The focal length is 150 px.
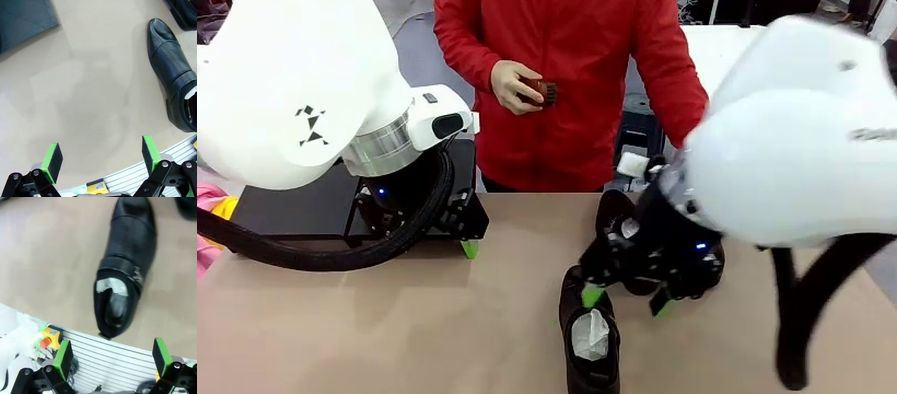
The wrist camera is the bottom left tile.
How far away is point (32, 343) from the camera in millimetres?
624

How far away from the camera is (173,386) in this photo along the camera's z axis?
0.068 meters

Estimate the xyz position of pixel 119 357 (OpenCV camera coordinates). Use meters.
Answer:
(0.078, 0.237, 0.545)

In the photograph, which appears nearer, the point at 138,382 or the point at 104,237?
the point at 104,237

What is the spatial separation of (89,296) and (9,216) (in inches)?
15.39

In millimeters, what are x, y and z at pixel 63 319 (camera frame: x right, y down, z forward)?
(-97, 67, 413)

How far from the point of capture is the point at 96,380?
64.6 cm

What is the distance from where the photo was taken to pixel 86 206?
29.0 cm

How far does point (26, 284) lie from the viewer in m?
0.442

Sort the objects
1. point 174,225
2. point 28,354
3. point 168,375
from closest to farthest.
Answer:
1. point 168,375
2. point 174,225
3. point 28,354

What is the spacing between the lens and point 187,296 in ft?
0.848

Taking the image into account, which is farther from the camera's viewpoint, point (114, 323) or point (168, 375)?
point (114, 323)

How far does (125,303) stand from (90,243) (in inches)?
6.29

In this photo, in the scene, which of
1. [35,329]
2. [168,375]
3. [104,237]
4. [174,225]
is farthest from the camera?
[35,329]

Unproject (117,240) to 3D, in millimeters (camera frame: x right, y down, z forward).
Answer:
(29, -85, 225)

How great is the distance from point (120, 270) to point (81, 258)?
149mm

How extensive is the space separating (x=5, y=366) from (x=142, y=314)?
57.5cm

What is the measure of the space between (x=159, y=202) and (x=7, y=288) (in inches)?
21.53

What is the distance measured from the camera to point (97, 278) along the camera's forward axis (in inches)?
9.06

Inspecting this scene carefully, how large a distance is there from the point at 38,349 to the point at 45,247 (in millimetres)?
490

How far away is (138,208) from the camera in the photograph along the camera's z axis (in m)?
0.219

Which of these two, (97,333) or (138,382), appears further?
(138,382)

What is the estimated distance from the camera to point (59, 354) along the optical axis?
0.366ft
